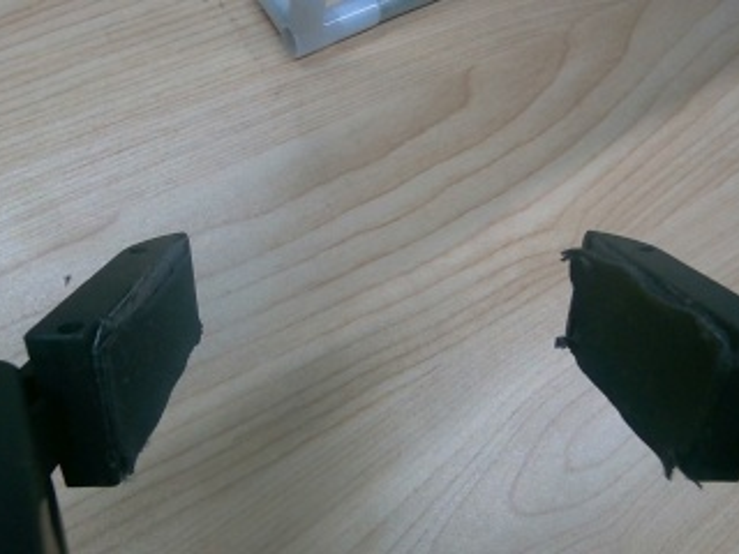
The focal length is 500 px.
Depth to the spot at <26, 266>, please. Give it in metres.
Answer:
0.135m
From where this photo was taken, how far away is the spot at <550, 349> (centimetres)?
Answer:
16.0cm
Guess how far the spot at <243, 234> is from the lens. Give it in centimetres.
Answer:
15.1cm
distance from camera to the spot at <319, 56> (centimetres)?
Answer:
17.7cm
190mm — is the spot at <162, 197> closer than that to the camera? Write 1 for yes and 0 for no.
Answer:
1
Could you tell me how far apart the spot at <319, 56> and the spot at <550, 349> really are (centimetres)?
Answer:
12.7cm
